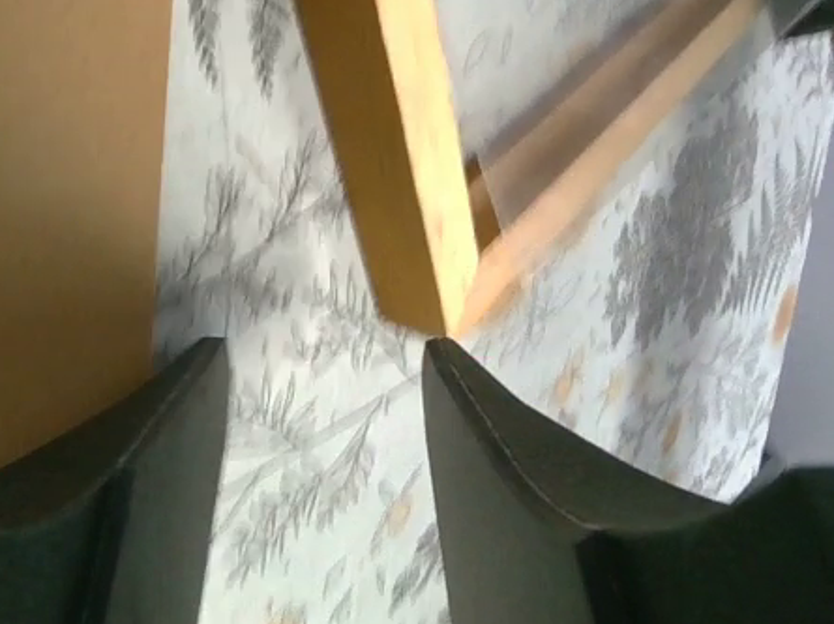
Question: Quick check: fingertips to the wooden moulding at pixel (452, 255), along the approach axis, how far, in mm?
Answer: The wooden moulding at pixel (452, 255): 24 mm.

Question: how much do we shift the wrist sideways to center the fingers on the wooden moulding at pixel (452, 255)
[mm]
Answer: Estimate: 26 mm to the right.

